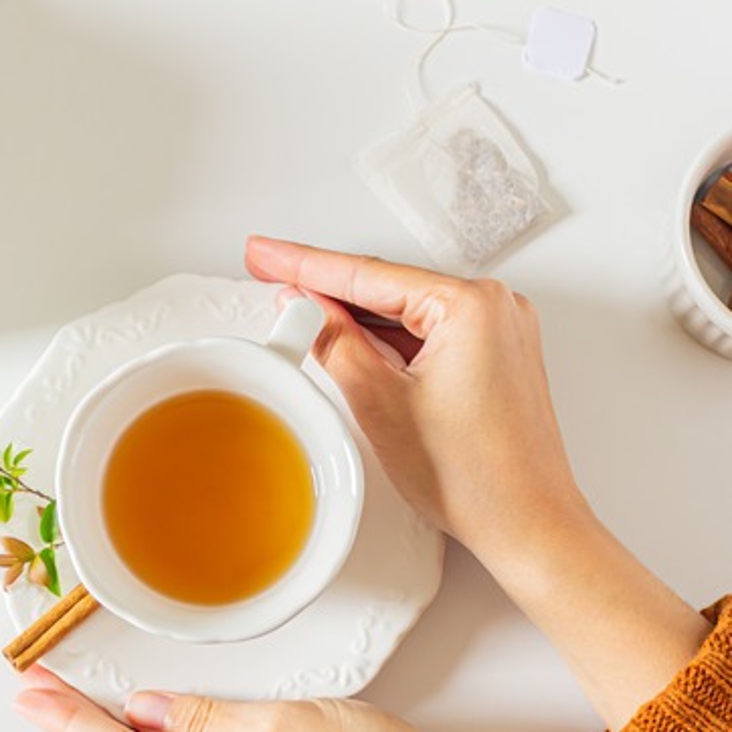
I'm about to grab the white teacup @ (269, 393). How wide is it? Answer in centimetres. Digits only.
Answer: 9.3
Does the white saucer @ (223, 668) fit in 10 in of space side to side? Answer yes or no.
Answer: Yes
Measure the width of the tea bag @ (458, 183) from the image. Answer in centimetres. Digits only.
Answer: 4.8
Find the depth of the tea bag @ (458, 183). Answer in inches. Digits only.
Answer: 21.2
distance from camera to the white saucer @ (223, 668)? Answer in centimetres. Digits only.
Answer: 52.3
